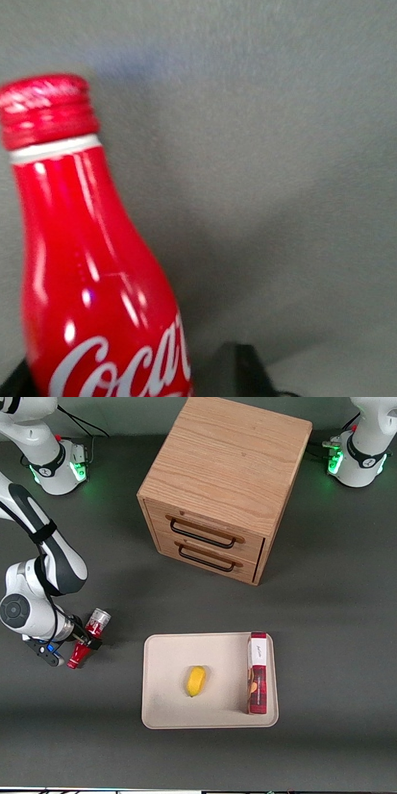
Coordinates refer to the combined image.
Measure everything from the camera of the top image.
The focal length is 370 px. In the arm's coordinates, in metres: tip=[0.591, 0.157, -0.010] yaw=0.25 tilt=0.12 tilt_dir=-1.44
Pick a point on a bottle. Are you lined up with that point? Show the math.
Bottle: pixel (96, 297)
Where the gripper would land: (139, 356)
Gap right in the picture ≈ -0.006 m
Gap up in the picture ≈ 0.048 m
Picture right, in the arm's axes = (cos(yaw), sin(yaw)) = (cos(0.25), sin(0.25)) = (0.969, 0.247)
Picture up, in the arm's axes = (-sin(yaw), cos(yaw)) = (-0.247, 0.969)
Move = gap right × picture right + gap up × picture up = -0.006 × (0.969, 0.247) + 0.048 × (-0.247, 0.969) = (-0.018, 0.045) m
Goal = tip + move = (0.591, 0.157) + (-0.018, 0.045) = (0.573, 0.202) m
Length of the move = √((-0.018)² + 0.045²) = 0.048 m
Lined up (within 0.02 m)? 0.048 ≥ 0.02, so no
